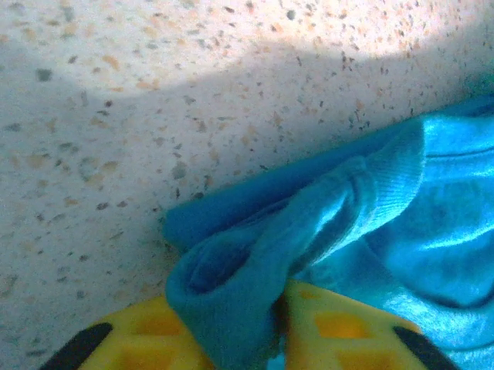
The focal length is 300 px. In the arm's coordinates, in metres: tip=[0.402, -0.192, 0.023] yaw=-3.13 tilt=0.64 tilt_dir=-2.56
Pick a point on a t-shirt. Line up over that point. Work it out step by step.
T-shirt: pixel (232, 270)
Going straight down, the gripper lands at: (251, 294)
Offset right in the picture ~ -0.011 m
Offset up in the picture ~ 0.014 m
Picture right, in the arm's axes = (cos(yaw), sin(yaw)) = (cos(-3.13), sin(-3.13)) = (-1.000, -0.012)
Picture up, in the arm's axes = (-sin(yaw), cos(yaw)) = (0.012, -1.000)
Move = offset right * picture right + offset up * picture up = -0.011 * (-1.000, -0.012) + 0.014 * (0.012, -1.000) = (0.011, -0.014) m
Target = tip + move = (0.402, -0.192) + (0.011, -0.014) = (0.413, -0.206) m
Distance to move = sqrt(0.011**2 + (-0.014)**2) = 0.018 m
Lined up already (within 0.02 m)? 0.018 < 0.02, so yes
